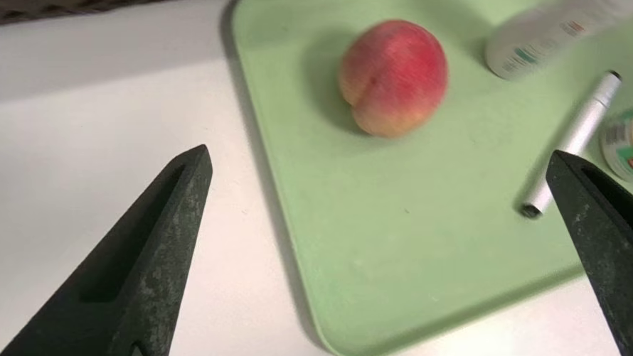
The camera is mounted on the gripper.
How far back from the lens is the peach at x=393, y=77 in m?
About 0.266m.

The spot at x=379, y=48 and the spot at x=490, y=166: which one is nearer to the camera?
The spot at x=379, y=48.

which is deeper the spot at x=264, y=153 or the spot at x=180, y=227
The spot at x=264, y=153.

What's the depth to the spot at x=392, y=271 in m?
About 0.319m.

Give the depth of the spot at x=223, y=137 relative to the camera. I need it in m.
About 0.314m.

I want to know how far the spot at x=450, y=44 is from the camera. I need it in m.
About 0.359m.

